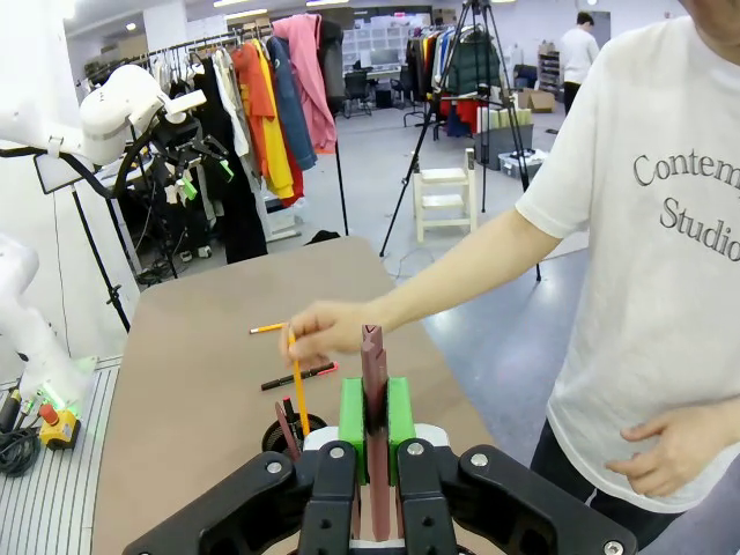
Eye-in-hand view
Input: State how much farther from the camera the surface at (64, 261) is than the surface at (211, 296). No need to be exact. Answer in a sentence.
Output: The depth offset of the surface at (64, 261) relative to the surface at (211, 296) is 24in.
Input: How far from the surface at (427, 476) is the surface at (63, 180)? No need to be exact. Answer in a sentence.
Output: The surface at (63, 180) and the surface at (427, 476) sit about 51in from each other.
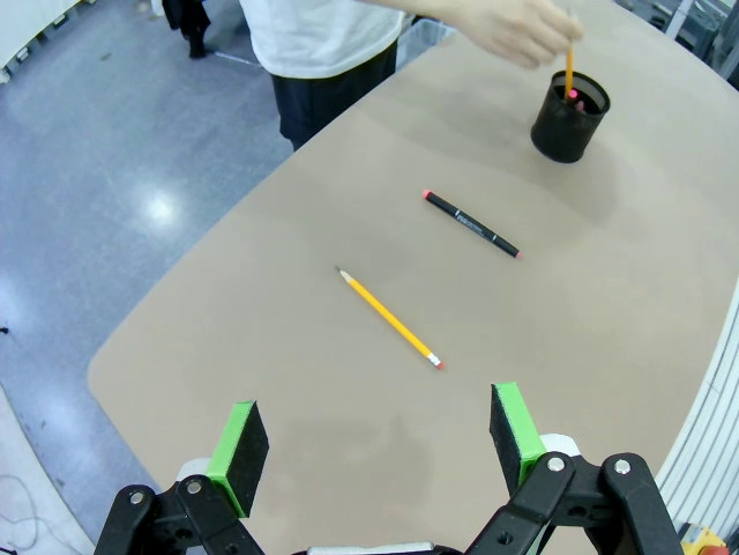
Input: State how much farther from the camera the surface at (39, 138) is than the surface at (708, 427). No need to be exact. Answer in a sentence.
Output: The depth offset of the surface at (39, 138) relative to the surface at (708, 427) is 53in.
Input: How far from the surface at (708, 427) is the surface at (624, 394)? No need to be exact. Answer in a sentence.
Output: The surface at (624, 394) and the surface at (708, 427) sit about 12in from each other.
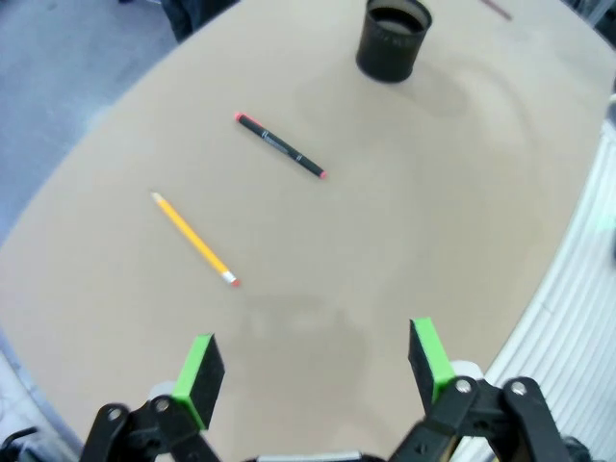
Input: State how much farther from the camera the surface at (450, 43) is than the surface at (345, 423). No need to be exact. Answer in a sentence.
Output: The depth offset of the surface at (450, 43) relative to the surface at (345, 423) is 4in.
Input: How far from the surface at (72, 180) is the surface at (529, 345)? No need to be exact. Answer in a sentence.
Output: The surface at (529, 345) and the surface at (72, 180) sit about 30in from each other.
